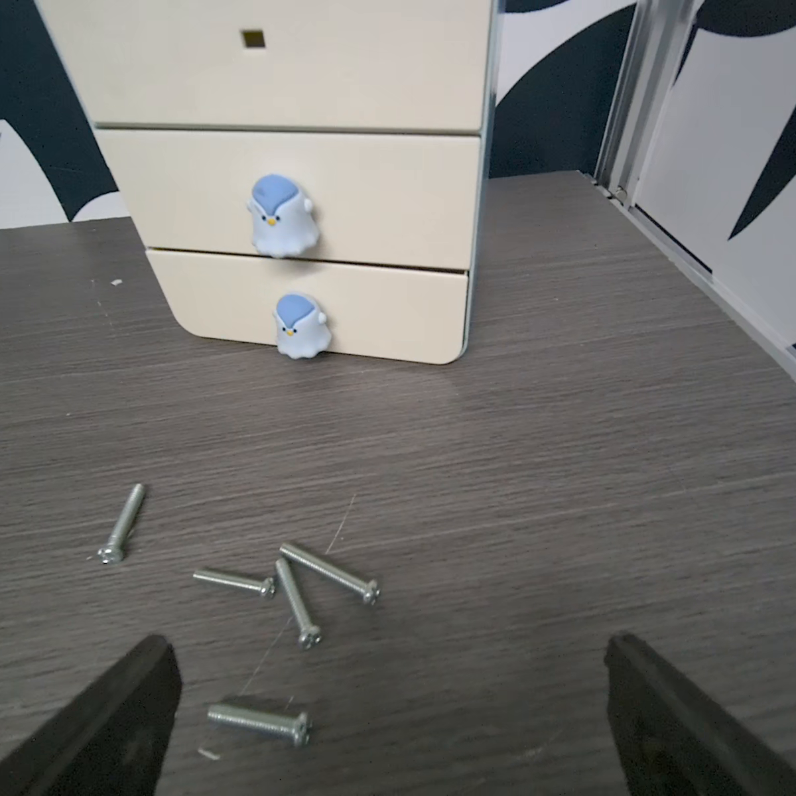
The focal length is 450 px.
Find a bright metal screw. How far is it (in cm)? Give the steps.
Position in the image: (239, 717)
Opposite edges: (209, 719), (309, 730)
Span in pixels = sqrt((309 - 209)^2 + (730 - 719)^2) = 101 px
Physical span ≈ 3.2 cm
Distance from the camera = focal length * physical span / span in pixels = 450 * 3.2 / 101 = 14.3 cm
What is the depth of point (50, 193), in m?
0.402
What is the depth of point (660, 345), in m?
0.260
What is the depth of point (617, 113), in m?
0.430
